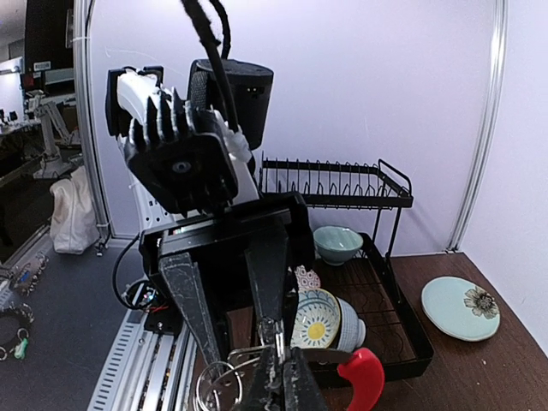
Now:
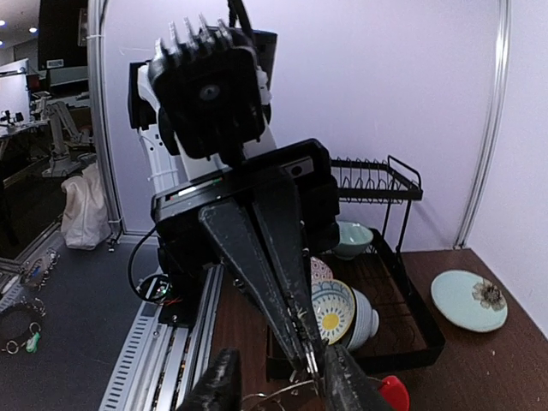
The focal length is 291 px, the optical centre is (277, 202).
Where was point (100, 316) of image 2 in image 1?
[87, 322]
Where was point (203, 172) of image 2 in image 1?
moved
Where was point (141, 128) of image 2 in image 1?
[121, 135]
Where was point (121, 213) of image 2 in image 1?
[109, 217]
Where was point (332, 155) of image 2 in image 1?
[321, 159]
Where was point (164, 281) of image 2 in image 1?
[151, 287]
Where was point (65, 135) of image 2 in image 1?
[57, 135]
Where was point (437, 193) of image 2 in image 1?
[430, 196]
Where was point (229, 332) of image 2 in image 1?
hidden
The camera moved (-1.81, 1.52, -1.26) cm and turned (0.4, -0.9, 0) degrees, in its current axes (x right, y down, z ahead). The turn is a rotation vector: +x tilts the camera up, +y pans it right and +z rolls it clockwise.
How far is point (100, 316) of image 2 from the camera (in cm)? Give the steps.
Same point in image 1: (87, 322)
Lens distortion: too large to triangulate
Depth ≈ 46.4 cm
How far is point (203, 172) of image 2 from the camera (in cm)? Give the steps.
Same point in image 1: it moved, so can't triangulate
Depth ≈ 16.1 cm
